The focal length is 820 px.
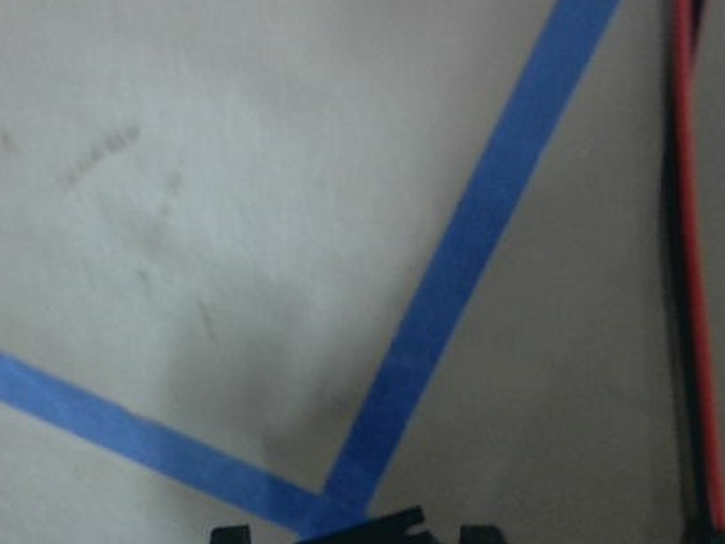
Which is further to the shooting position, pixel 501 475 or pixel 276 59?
pixel 501 475

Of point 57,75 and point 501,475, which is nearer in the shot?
point 57,75

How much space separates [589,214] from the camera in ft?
0.529

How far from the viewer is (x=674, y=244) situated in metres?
0.163

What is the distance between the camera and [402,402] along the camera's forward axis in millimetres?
169

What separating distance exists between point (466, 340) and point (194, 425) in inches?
2.31

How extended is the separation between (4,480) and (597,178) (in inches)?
5.38

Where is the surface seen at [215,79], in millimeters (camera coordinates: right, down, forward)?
(-28, -36, 153)

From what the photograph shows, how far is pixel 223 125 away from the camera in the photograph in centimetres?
15.5

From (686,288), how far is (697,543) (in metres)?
0.055

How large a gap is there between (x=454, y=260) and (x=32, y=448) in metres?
0.096

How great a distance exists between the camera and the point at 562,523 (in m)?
0.176

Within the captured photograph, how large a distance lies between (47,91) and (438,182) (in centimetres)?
7.7

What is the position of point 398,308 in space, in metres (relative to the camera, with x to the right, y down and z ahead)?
(0.007, 0.007, 0.165)

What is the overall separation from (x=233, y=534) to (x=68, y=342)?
52mm

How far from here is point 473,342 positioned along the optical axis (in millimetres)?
167

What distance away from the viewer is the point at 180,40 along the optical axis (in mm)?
151

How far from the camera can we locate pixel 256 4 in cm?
15.0

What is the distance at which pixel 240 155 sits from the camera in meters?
0.157

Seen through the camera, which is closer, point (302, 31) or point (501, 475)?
point (302, 31)

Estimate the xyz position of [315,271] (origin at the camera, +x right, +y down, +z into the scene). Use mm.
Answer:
(-9, 0, 162)
